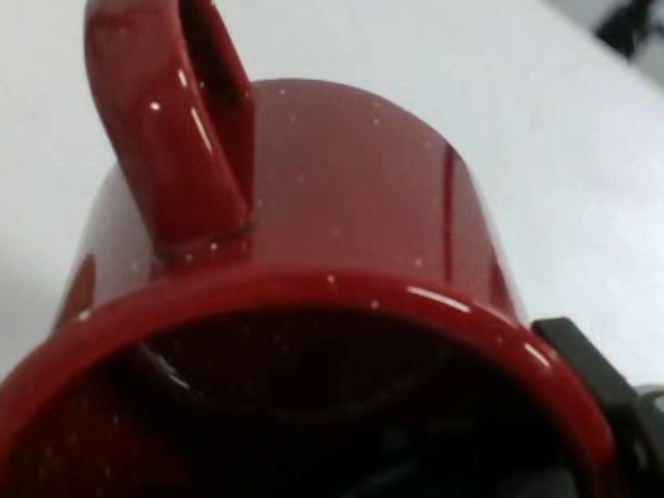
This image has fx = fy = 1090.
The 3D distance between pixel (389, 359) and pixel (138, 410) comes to 0.05 meters.
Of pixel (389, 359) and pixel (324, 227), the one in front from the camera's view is pixel (324, 227).
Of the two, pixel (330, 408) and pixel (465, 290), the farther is pixel (330, 408).
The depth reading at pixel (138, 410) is 0.21 meters.
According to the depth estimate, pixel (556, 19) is 0.59 meters from the camera.
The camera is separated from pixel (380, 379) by 0.23 meters.
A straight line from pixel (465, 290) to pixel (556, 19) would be 0.48 meters long.
